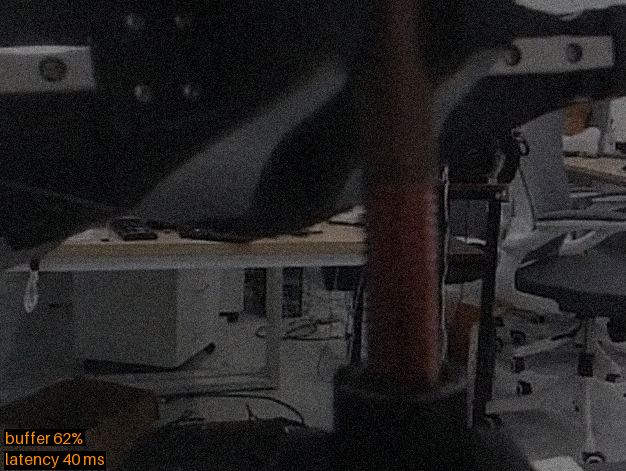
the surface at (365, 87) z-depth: 0.10 metres.
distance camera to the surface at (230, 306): 3.66 metres.
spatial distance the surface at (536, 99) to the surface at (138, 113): 0.08 metres.
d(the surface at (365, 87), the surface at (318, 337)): 3.54 metres.
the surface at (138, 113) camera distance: 0.15 metres.
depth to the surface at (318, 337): 3.61 metres.
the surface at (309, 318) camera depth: 3.68 metres.
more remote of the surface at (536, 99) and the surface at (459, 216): The surface at (459, 216).
